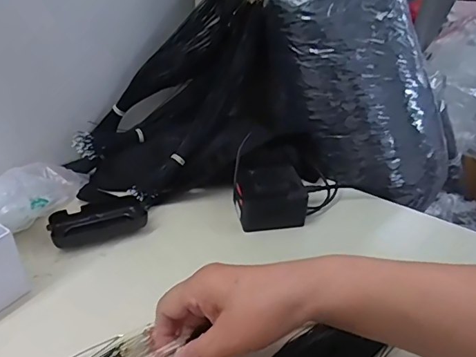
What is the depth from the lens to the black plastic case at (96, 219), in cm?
54.8
